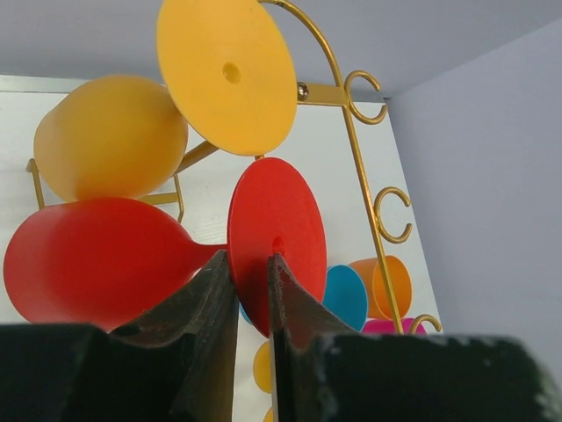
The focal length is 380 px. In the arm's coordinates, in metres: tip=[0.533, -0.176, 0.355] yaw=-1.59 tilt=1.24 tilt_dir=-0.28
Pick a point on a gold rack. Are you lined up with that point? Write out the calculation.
Gold rack: at (327, 96)
Where the gripper would land if lowered straight down: (186, 271)
Offset right in the picture ≈ 0.057 m
Offset up in the picture ≈ 0.097 m
Picture right, in the arm's axes = (cos(yaw), sin(yaw)) = (cos(-1.59), sin(-1.59)) = (-0.019, -1.000)
Picture up, in the arm's axes = (-sin(yaw), cos(yaw)) = (1.000, -0.019)
Move = offset right × picture right + offset up × picture up = 0.057 × (-0.019, -1.000) + 0.097 × (1.000, -0.019) = (0.096, -0.059) m
New position = tip + move = (0.533, -0.176) + (0.096, -0.059) = (0.629, -0.235) m
Distance to move = √(0.096² + (-0.059)²) = 0.113 m
Lined up (within 0.02 m)? 0.113 ≥ 0.02, so no
